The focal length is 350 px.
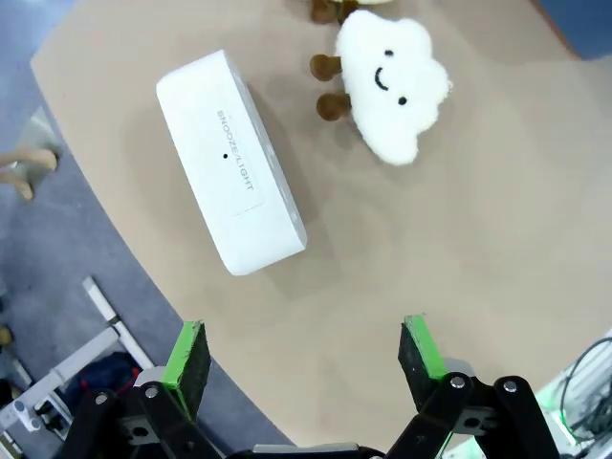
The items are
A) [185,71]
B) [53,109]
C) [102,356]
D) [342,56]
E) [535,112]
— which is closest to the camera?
[185,71]

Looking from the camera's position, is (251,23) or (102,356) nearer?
(251,23)

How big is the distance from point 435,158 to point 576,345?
240 mm

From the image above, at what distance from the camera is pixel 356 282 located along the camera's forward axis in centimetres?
26.3

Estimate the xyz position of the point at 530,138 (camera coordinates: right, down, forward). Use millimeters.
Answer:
(183, -79, 233)

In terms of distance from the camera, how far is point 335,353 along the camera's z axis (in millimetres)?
274

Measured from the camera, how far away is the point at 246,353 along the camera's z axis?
0.280 meters

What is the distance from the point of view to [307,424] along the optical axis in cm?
28.7

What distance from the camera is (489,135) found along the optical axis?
237mm

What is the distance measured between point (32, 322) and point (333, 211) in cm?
184.9

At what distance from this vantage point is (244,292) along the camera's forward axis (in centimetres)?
27.1

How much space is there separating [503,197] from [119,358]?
58.80 inches

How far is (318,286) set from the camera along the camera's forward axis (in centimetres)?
26.6

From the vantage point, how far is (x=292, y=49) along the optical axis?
0.785ft

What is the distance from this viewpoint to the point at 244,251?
194mm

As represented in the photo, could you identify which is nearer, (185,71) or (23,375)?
(185,71)

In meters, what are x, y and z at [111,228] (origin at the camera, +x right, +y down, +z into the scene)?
(-0.765, -0.026, 1.224)

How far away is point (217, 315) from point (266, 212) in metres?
0.128

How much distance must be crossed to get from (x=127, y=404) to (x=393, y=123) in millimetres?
203

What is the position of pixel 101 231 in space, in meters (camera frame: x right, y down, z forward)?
(-0.816, -0.012, 1.229)

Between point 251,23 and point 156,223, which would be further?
point 156,223

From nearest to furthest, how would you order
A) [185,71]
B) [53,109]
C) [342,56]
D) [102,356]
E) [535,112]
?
[185,71] → [342,56] → [535,112] → [53,109] → [102,356]

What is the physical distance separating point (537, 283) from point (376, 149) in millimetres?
186
